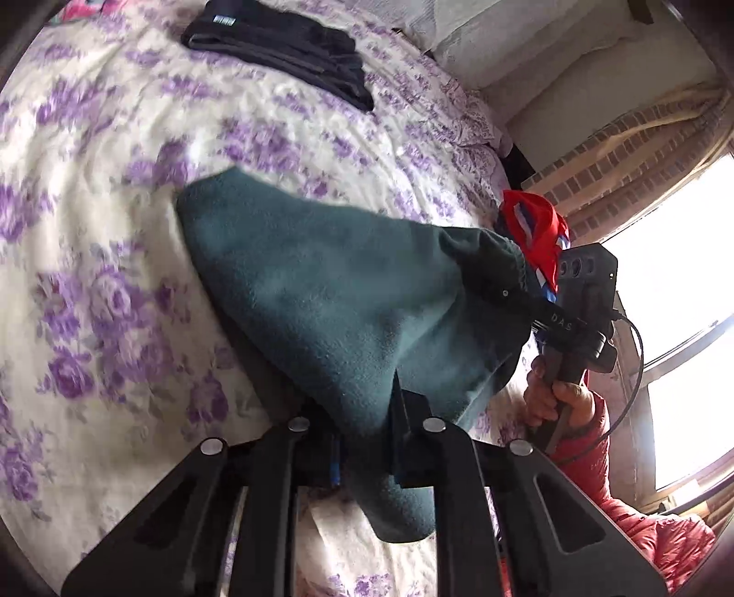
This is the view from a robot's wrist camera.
the teal pants at (330,294) depth from viewpoint = 11.6 centimeters.
